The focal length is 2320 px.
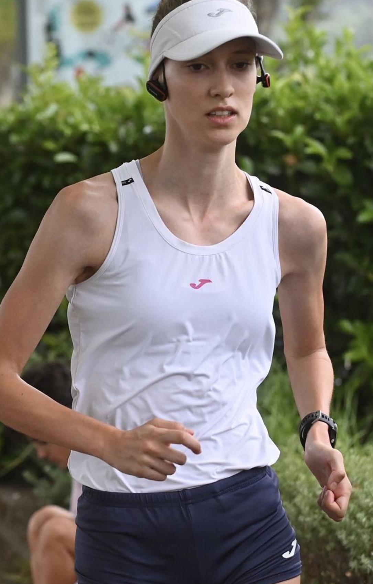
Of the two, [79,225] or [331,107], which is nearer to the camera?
[79,225]

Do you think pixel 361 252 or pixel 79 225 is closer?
pixel 79 225

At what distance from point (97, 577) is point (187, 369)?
0.48m

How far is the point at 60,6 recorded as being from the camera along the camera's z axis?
2541cm

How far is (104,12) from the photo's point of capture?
998 inches

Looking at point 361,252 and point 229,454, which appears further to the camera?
point 361,252

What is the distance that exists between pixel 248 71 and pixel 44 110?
9282 millimetres

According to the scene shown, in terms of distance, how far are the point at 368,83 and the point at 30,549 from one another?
2600 millimetres

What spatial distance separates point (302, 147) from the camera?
10764 mm

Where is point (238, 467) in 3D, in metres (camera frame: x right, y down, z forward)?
(0.11, 0.37, 4.91)

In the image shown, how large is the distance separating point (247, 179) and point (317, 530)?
234 centimetres

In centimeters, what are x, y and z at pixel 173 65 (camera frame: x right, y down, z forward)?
(-3, -48, 496)

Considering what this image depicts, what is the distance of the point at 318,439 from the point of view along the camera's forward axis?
207 inches

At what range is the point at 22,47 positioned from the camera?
25785mm

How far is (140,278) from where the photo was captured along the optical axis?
4.77 m

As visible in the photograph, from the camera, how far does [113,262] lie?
479 cm

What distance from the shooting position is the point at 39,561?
360 inches

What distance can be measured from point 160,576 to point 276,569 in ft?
0.92

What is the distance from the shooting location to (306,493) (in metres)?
7.60

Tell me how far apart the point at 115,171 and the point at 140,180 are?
7cm

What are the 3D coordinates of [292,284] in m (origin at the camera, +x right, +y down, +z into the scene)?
(0.25, -0.02, 5.45)
